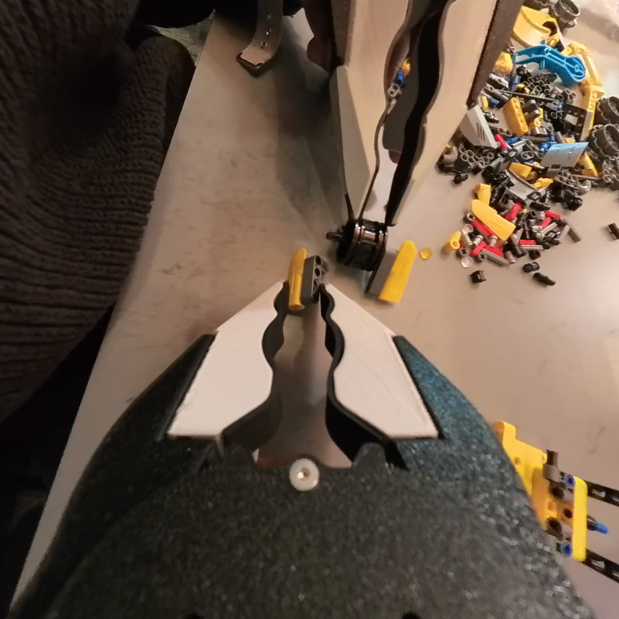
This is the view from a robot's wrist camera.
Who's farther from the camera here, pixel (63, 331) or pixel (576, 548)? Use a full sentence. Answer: In terms of distance to the camera, between pixel (63, 331) and pixel (576, 548) the larger belongs to pixel (576, 548).
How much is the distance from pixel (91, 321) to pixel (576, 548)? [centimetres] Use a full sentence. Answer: Taking depth into account, pixel (91, 321) and pixel (576, 548) are 26.1 cm apart.
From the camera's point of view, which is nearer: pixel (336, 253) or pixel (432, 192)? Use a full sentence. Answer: When pixel (336, 253) and pixel (432, 192) are compared by distance to the camera, the closer is pixel (336, 253).
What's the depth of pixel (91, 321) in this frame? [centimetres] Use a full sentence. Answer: Looking through the camera, pixel (91, 321) is about 11.2 cm away.
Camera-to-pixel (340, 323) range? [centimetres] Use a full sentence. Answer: As far as I can tell, pixel (340, 323) is 10.1 cm from the camera.
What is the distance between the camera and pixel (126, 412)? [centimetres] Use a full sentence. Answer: The estimated depth of pixel (126, 412) from the camera is 6.9 cm.
